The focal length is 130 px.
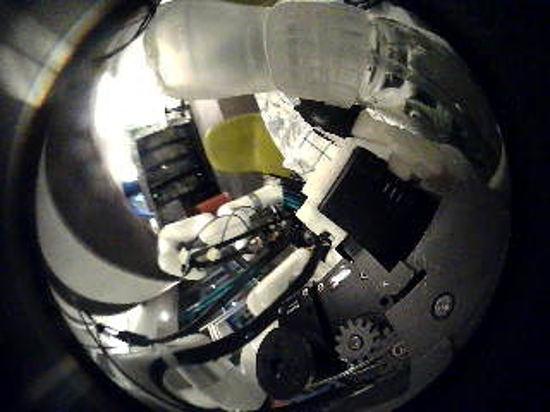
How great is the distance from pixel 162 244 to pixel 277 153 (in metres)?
0.946

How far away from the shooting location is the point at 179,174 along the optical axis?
118.42 inches

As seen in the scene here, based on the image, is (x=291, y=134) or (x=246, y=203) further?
(x=246, y=203)

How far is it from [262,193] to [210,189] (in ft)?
11.150

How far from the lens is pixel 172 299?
3176mm

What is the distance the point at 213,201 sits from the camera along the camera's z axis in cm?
271.6

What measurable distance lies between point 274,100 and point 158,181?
3.758 m

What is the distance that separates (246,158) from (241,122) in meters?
0.301

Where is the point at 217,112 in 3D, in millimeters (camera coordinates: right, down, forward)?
(-1038, -1678, 2012)

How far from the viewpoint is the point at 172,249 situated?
0.384 metres

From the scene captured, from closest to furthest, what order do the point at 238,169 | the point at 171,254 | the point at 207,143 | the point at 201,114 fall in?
1. the point at 171,254
2. the point at 207,143
3. the point at 238,169
4. the point at 201,114

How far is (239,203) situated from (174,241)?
1.036ft

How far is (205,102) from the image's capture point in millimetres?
2178

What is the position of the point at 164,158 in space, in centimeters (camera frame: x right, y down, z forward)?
(-283.6, -114.2, 266.7)

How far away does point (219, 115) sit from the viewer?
2013 millimetres

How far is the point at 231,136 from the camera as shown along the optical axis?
2.950 ft

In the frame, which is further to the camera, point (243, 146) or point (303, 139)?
point (243, 146)

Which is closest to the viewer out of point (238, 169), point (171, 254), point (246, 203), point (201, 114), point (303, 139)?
point (303, 139)

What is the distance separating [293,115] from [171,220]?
4.211m

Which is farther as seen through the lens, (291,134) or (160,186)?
(160,186)

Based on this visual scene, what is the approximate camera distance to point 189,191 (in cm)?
320.8

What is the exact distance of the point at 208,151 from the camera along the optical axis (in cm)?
87.2

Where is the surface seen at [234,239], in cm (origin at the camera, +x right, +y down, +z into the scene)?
(-13.2, 12.5, 42.7)
